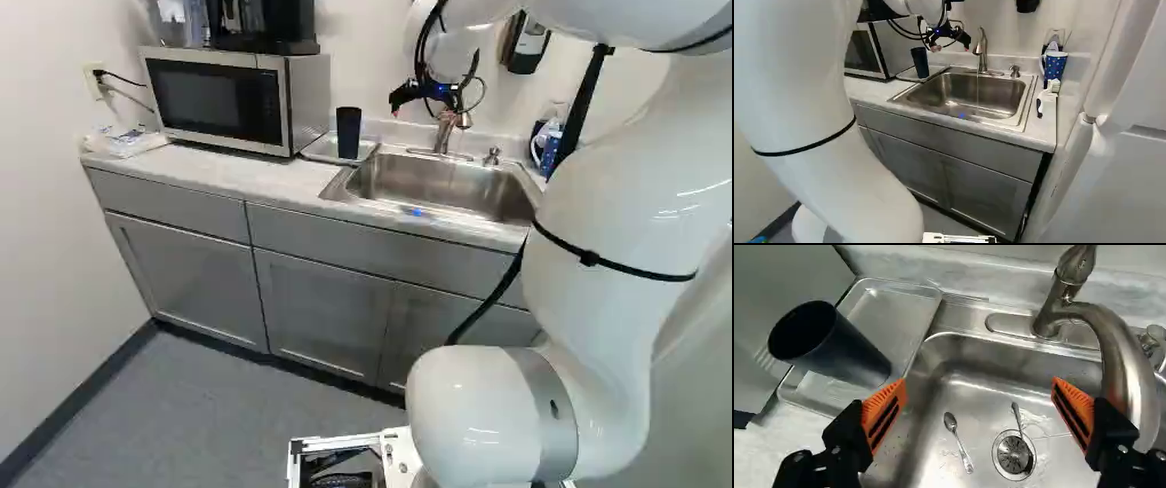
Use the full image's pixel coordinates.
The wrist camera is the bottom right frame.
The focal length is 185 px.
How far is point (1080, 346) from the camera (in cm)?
38.5
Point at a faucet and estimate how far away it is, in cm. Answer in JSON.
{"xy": [1118, 356], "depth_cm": 16.6}
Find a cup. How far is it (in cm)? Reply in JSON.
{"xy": [831, 345], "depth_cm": 23.0}
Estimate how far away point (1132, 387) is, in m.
0.155
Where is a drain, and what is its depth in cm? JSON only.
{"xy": [1015, 455], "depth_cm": 48.3}
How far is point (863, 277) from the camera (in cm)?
48.2
